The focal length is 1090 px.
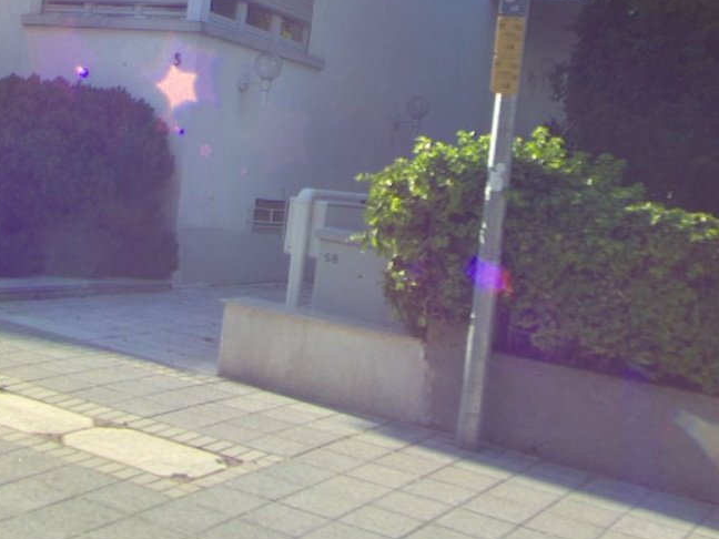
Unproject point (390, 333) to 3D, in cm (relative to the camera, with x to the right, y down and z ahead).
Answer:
(17, 37, 676)

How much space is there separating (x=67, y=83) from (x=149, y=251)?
2027 millimetres

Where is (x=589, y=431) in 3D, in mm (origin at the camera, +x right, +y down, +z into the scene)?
(1217, 829, 6023)

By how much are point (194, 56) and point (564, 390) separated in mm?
6204

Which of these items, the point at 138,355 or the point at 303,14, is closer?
the point at 138,355

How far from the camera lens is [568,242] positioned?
233 inches

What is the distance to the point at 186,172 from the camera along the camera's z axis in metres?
11.0

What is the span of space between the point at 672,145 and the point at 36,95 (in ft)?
19.7

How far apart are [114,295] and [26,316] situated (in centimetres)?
175

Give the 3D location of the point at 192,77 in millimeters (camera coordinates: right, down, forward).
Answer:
(-1706, -1882, 10937)

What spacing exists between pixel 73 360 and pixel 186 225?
428 cm

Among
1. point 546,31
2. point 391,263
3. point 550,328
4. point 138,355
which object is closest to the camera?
point 550,328

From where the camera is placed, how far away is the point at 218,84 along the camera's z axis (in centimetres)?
1129

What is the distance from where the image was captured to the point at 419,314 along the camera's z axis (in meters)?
6.44

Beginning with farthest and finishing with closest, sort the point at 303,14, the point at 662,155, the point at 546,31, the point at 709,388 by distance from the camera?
the point at 546,31 > the point at 303,14 > the point at 662,155 > the point at 709,388

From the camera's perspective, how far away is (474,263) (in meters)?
6.26

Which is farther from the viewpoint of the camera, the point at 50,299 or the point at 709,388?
the point at 50,299

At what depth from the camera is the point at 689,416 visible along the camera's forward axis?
578cm

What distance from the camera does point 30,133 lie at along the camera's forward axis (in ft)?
32.6

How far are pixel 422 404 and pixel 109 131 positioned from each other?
5.27 m

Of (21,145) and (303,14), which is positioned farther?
(303,14)

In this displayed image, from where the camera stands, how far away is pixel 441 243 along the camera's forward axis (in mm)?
6220

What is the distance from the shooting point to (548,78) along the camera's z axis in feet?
63.2
